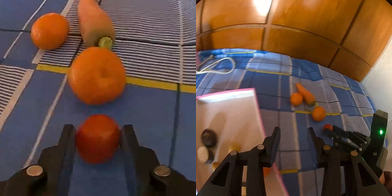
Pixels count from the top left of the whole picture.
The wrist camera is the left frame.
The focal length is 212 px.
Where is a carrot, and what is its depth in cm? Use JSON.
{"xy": [93, 22], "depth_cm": 18.1}
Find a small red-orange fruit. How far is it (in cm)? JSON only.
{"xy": [98, 138], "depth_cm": 11.5}
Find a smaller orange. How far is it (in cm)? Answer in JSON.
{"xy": [49, 31], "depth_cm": 18.7}
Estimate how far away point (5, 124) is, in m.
0.15
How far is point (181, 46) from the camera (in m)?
0.18
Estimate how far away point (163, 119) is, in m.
0.14
